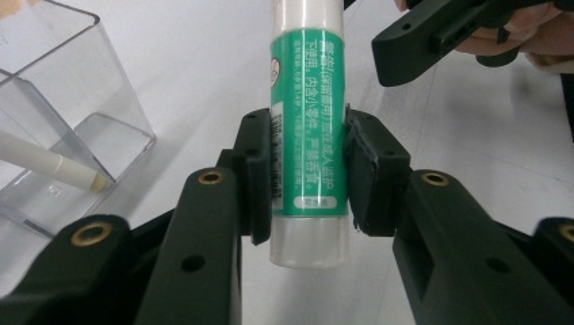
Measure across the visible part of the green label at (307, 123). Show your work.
Real size ≈ 5.6 cm
Edges: (306, 30), (309, 215)
Apparent size = √((309 − 306)² + (215 − 30)²) = 185 px
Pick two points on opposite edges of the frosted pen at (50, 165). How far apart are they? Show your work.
Real size ≈ 1.2 cm
Edges: (46, 176), (56, 153)
Apparent size = √((56 − 46)² + (176 − 153)²) = 25 px
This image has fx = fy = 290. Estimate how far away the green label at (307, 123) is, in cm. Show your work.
Depth = focal length × real size / apparent size = 290 × 5.6 / 185 = 8.8 cm
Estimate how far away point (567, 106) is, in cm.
24.0
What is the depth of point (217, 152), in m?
0.200
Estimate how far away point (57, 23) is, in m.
0.147
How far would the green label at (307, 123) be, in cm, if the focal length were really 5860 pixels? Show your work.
Depth = focal length × real size / apparent size = 5860 × 5.6 / 185 = 177.4 cm
